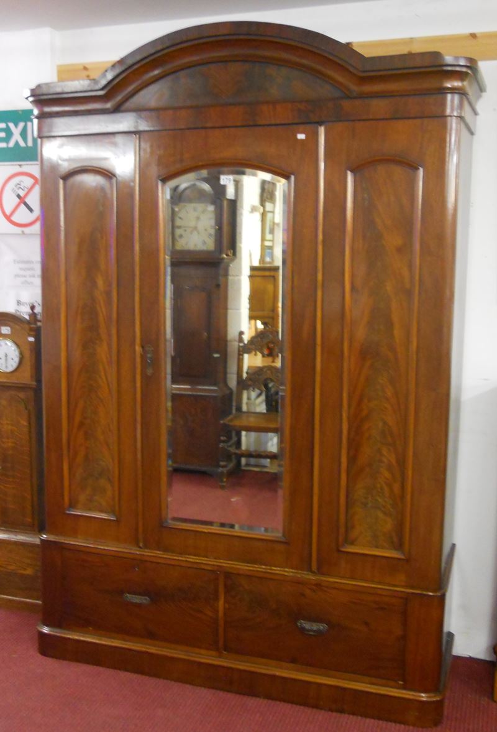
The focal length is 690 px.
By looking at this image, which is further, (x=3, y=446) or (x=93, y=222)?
(x=3, y=446)

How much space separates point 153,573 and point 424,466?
41.4 inches

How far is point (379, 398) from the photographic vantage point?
2215mm

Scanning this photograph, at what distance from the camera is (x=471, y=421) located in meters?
2.63

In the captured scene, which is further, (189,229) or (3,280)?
(3,280)

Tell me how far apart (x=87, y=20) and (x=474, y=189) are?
1751mm

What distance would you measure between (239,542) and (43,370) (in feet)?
3.14

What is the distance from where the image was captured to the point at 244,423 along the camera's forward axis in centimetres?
242

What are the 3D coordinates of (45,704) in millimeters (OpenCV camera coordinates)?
(-691, 1151, 2359)

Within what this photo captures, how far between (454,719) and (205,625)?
896 millimetres

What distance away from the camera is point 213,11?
2.78 m

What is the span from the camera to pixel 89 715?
230 centimetres

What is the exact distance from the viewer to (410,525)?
2221 millimetres

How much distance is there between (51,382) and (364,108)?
4.74ft

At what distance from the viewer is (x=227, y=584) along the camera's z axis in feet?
7.98

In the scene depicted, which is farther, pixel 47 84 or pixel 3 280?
pixel 3 280

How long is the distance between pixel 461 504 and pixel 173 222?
1.52 meters

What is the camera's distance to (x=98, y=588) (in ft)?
8.51

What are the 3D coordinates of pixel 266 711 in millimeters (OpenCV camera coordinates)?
(62, 1162, 2330)

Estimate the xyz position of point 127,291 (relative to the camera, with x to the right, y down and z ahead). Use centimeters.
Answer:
(-43, -26, 244)

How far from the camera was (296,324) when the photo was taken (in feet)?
7.48
